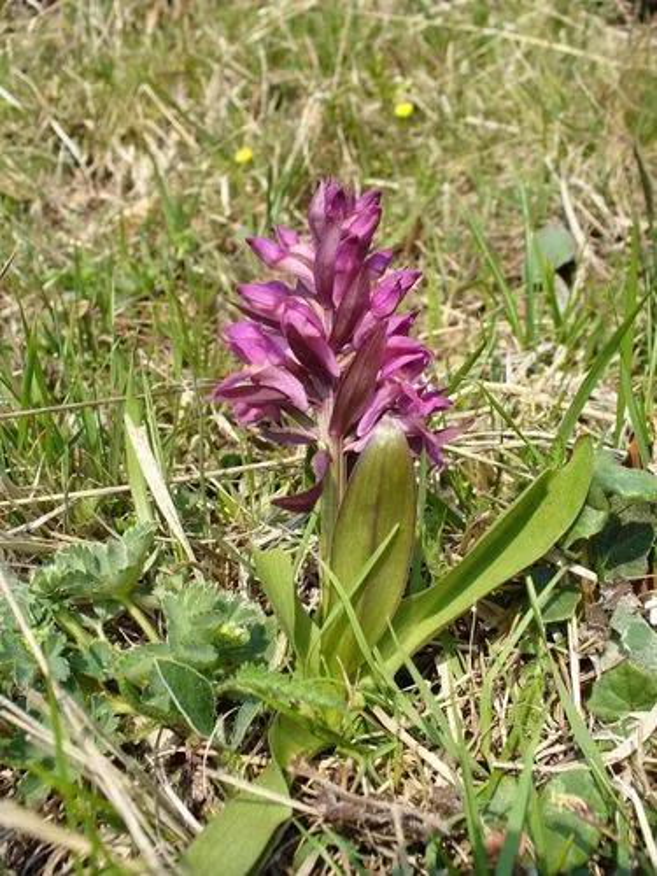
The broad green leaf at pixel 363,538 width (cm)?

1.5 cm.

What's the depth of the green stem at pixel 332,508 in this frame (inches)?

12.8 in.

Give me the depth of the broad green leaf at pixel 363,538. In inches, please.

12.4 in.

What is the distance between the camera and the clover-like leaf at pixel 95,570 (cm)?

33.2 cm.

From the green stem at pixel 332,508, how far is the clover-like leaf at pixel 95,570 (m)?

0.049 m.

